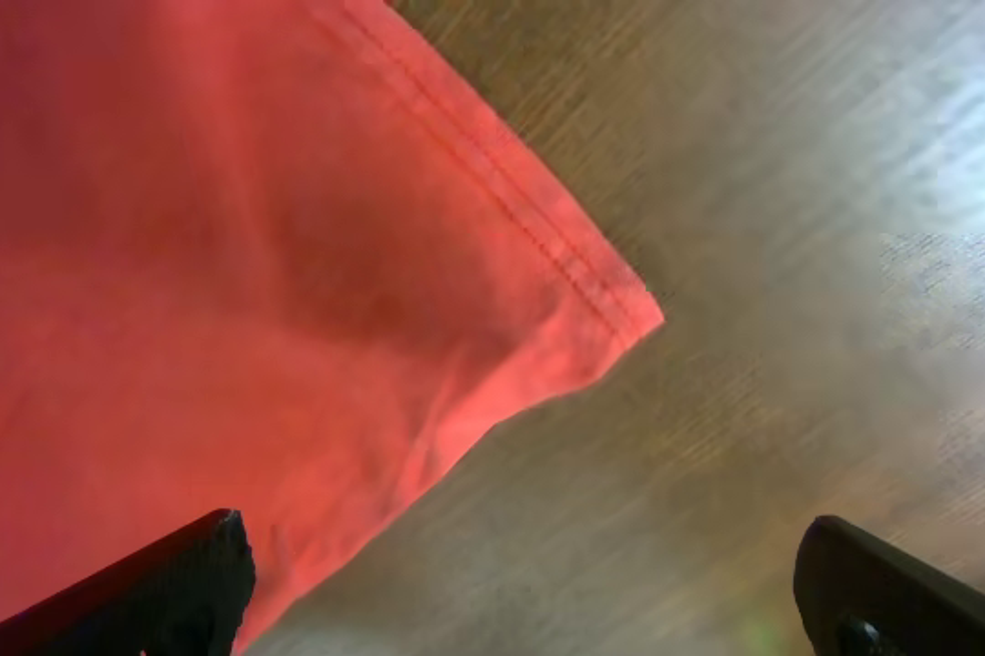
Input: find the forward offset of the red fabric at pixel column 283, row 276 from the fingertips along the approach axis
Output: 9.3 cm
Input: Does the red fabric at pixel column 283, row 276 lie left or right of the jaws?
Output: left
